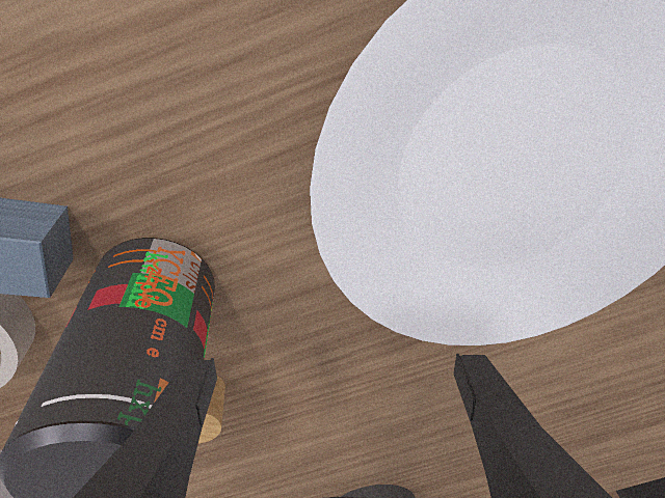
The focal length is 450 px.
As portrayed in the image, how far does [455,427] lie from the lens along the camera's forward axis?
395mm

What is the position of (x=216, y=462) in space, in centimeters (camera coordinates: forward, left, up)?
(38.3, 9.9, -18.2)

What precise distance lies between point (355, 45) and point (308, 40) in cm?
2.2

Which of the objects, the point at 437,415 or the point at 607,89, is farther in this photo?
the point at 437,415

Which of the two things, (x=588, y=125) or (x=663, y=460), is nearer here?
(x=588, y=125)

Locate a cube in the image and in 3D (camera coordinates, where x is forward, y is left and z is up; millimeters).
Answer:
(33, 247), at (206, 137, 1)

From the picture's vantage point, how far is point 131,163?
0.733 ft

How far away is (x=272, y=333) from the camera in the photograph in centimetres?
30.3

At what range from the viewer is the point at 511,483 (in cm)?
9.1

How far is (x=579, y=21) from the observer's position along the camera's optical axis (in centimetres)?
20.1

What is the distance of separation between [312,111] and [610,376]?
13.29 inches

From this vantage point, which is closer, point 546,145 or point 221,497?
point 546,145

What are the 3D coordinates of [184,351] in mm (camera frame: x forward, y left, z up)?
(200, 66, -46)

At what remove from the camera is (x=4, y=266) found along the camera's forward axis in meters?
0.21

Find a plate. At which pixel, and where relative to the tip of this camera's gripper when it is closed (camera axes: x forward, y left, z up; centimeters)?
(496, 166), offset (11.4, -8.8, 7.9)

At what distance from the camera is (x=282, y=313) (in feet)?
0.96

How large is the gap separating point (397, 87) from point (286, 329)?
17.2cm

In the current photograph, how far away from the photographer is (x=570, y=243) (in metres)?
0.28

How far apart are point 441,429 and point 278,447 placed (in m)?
0.14

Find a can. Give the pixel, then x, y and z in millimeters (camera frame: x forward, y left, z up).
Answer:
[109, 365], at (173, 86, -45)
